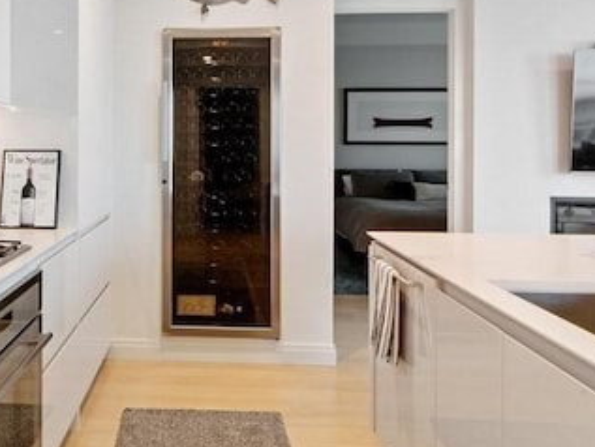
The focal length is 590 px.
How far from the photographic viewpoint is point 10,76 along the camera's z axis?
2.37 meters

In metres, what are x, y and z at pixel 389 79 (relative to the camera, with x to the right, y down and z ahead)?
(1.07, -1.76, 7.35)

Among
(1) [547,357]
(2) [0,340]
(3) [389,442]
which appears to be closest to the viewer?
(1) [547,357]

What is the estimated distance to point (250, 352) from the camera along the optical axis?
353 centimetres

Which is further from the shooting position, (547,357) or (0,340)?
(0,340)

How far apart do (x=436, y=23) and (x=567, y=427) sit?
632cm

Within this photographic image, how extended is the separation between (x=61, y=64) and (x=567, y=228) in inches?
138

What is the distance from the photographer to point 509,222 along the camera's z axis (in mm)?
4352

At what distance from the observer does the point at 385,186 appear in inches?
277

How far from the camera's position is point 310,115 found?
3.42 meters

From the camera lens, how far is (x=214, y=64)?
334cm

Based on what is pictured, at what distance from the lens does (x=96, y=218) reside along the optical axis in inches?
111

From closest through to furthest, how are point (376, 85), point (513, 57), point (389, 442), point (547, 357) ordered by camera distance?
point (547, 357), point (389, 442), point (513, 57), point (376, 85)

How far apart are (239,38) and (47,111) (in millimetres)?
1286

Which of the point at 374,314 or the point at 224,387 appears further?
the point at 224,387

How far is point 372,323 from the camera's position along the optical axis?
2365mm

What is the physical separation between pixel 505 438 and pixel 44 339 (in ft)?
4.50

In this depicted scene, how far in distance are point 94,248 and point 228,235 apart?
92 cm

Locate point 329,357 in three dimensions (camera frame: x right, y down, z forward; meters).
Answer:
(0.16, 0.76, 3.55)

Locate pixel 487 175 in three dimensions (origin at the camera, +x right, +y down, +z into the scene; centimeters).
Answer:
(125, -34, 431)

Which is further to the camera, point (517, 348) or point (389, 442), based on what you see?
point (389, 442)

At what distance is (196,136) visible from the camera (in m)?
3.37

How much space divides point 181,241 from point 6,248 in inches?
64.9
